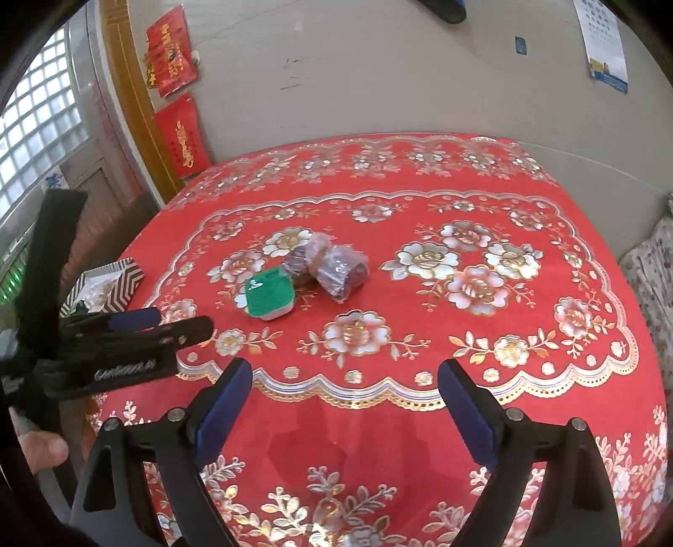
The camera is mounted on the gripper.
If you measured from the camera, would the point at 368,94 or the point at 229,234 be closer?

point at 229,234

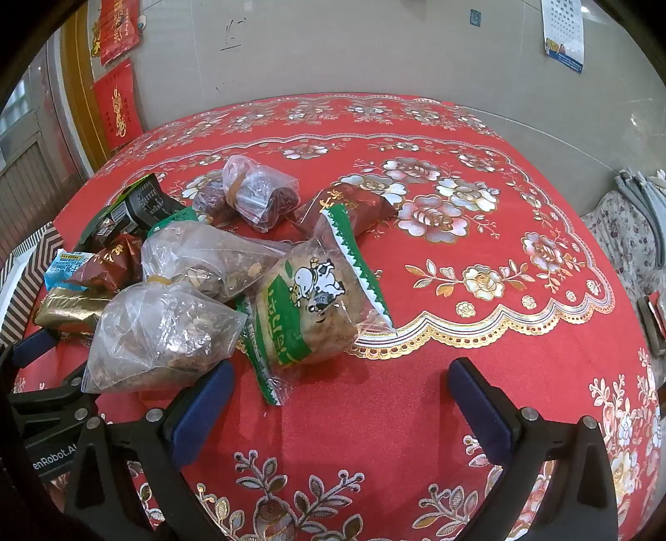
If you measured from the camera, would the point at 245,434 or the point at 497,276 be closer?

point at 245,434

